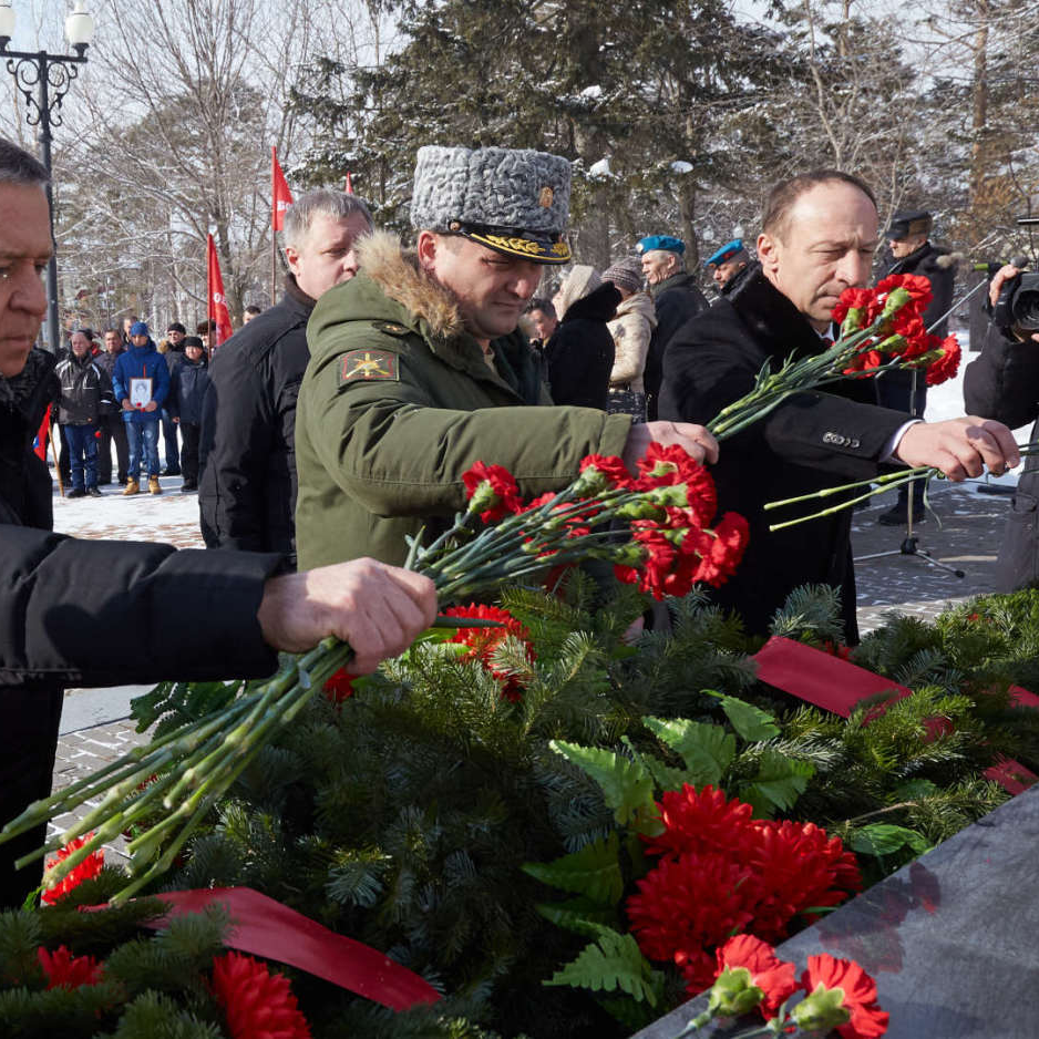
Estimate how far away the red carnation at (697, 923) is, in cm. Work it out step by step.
Edge pixels: (724, 857), (657, 961)
Physical size ≈ 13.7 cm
Apparent size = √((724 − 657)² + (961 − 857)²) = 124 px
Focal length ≈ 1200 px
Depth = focal length × physical size ÷ apparent size = 1200 × 13.7 ÷ 124 = 132.6 cm
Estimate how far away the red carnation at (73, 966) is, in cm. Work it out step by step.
Edge pixels: (41, 968), (102, 966)
Physical size ≈ 5.8 cm
Apparent size = √((102 − 41)² + (968 − 966)²) = 61 px
Depth = focal length × physical size ÷ apparent size = 1200 × 5.8 ÷ 61 = 114.1 cm
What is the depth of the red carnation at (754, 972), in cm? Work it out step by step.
Edge pixels: (711, 987), (798, 987)
Physical size ≈ 7.6 cm
Apparent size = 798 − 711 = 87 px
Depth = focal length × physical size ÷ apparent size = 1200 × 7.6 ÷ 87 = 104.8 cm
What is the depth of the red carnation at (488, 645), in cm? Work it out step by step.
Edge pixels: (446, 611), (524, 686)
Physical size ≈ 16.8 cm
Apparent size = √((524 − 446)² + (686 − 611)²) = 108 px
Depth = focal length × physical size ÷ apparent size = 1200 × 16.8 ÷ 108 = 186.7 cm
